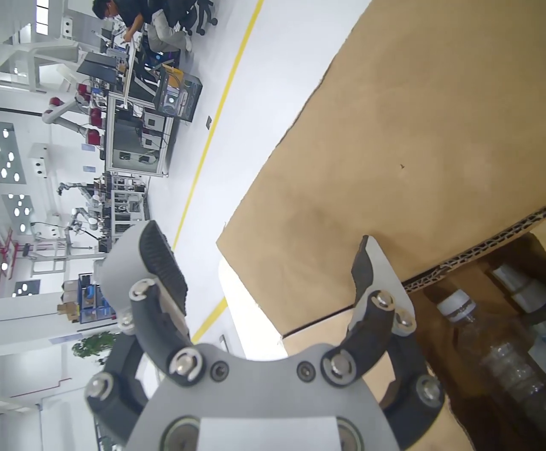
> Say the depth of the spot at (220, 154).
Around 1.92 meters.
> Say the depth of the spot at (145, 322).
Somewhere near 0.07 meters.
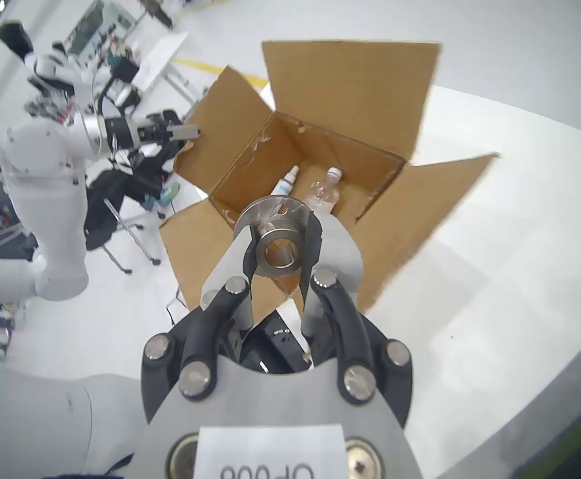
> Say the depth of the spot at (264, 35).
Around 2.22 meters.
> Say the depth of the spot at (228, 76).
Somewhere near 0.40 meters.
